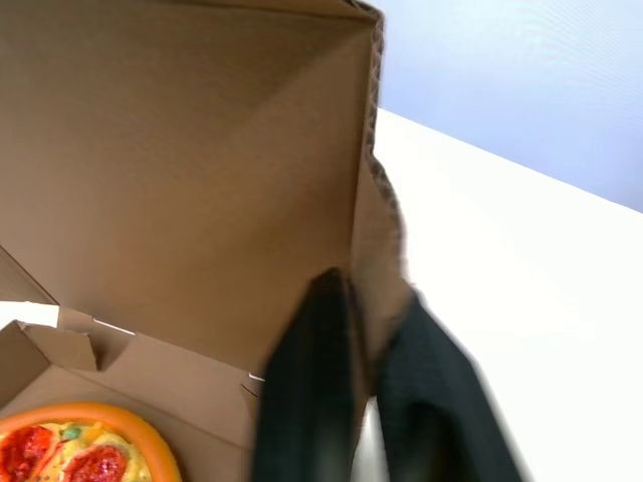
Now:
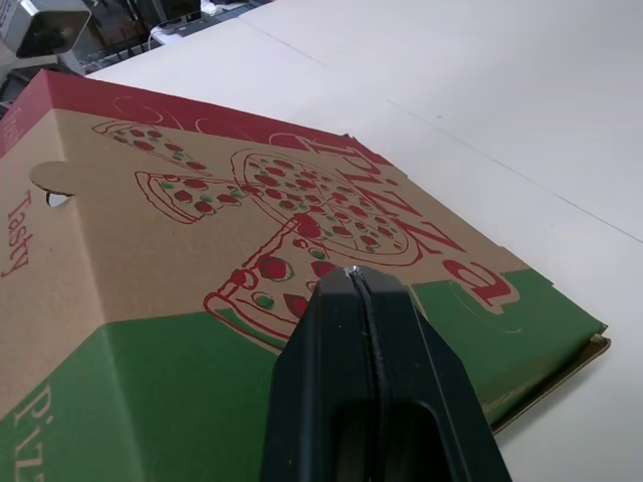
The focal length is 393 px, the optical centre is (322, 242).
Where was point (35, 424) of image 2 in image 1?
moved
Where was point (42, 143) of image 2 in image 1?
out of view
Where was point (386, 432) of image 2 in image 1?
on the gripper
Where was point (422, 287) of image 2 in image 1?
out of view
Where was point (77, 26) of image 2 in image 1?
out of view
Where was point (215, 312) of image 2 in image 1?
moved
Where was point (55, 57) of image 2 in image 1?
out of view
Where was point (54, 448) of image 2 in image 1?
moved
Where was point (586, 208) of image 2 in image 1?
out of view
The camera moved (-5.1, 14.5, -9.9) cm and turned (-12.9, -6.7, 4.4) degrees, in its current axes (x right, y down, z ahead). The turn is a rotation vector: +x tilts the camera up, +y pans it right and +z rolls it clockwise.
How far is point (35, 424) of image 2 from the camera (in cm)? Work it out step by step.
Match in image 1: it moved, so can't triangulate
Depth by eye ~ 7.9 cm
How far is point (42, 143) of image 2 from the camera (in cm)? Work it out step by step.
Match in image 1: out of view, so can't triangulate
Depth by eye ~ 14.6 cm
